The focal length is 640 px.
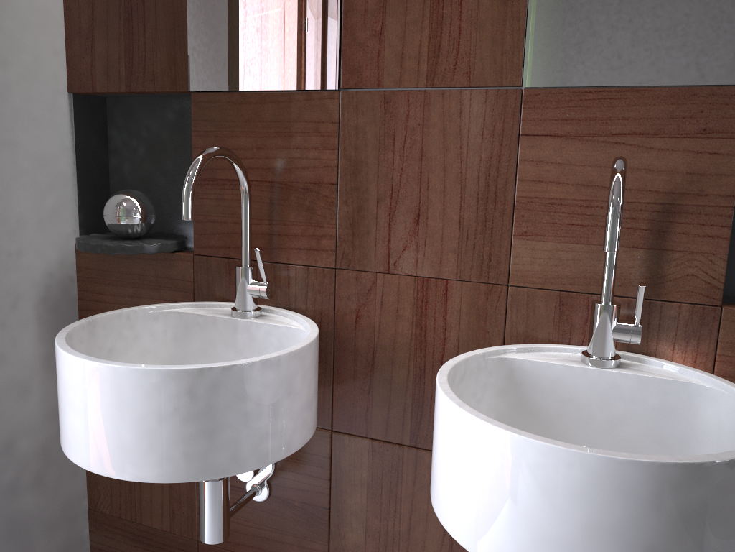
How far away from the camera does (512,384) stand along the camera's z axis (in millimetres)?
998

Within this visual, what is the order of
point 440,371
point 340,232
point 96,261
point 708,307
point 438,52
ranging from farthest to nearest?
point 96,261 > point 340,232 > point 438,52 > point 708,307 > point 440,371

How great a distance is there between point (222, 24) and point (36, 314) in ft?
2.30

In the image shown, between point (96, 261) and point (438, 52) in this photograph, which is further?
point (96, 261)

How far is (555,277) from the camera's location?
1.03 meters

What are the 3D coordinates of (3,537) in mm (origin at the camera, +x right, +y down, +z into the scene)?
(-744, 533, 1299)

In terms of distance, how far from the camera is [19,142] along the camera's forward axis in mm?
1248

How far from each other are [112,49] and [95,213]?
1.22ft

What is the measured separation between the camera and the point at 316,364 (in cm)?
105

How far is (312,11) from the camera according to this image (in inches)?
43.7

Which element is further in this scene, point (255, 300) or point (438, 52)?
point (255, 300)

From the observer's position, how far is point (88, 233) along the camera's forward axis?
4.70 feet

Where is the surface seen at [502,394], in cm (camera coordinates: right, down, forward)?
(21, 19, 100)

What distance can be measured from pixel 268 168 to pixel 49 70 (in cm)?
52

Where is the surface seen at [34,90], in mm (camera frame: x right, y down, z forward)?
(-663, -369, 1269)

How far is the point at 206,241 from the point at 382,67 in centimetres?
49

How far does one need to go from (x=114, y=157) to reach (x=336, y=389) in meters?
0.76

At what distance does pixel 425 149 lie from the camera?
42.4 inches

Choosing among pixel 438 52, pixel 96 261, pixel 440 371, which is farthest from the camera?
pixel 96 261

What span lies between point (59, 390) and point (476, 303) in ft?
2.19

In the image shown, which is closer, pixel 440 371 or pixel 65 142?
pixel 440 371

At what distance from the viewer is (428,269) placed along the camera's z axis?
111 centimetres

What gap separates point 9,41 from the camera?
3.97ft
